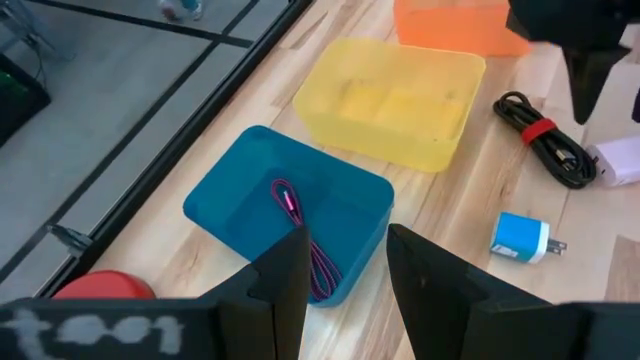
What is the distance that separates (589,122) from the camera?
352 millimetres

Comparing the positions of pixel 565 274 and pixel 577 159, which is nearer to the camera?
pixel 565 274

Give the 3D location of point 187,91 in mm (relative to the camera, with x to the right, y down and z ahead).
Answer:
(-803, -546, 1923)

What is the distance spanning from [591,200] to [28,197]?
2358mm

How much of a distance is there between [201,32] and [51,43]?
1290 mm

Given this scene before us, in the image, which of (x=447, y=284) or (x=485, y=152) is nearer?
(x=447, y=284)

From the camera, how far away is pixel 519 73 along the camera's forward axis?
408 mm

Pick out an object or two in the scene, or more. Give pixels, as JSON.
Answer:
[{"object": "dark red cord", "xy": [319, 264]}]

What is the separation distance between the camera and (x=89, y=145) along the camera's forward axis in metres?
1.862

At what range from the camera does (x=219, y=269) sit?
357 millimetres

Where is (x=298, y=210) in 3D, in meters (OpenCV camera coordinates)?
(-0.026, 0.030, 0.356)

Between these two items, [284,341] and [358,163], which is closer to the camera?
[284,341]

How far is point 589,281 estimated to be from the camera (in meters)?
0.276

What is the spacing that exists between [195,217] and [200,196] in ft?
0.075

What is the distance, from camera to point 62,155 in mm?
1871

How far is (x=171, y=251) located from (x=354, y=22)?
0.443m

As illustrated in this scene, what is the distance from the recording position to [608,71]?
0.236m

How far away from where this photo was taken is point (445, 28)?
1.383 ft
